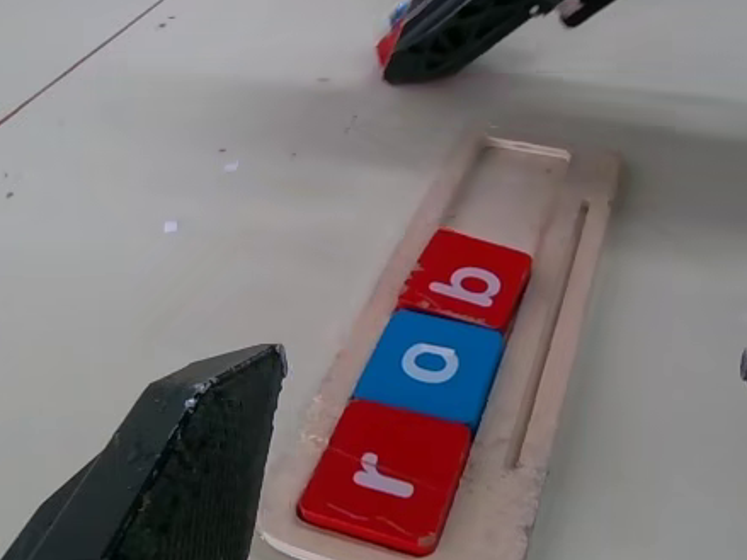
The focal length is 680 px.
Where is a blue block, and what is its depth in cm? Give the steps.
Pixel: (433, 365)
Edges: (374, 351), (491, 381)
Apparent span = √((491 - 374)² + (381 - 351)²) = 121 px
Physical span ≈ 3.1 cm
Depth = focal length × physical span / apparent span = 680 × 3.1 / 121 = 17.4 cm
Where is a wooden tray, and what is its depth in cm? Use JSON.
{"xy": [540, 200], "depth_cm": 23.1}
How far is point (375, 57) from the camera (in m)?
0.298
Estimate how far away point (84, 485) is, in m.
0.064
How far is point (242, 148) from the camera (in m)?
0.251
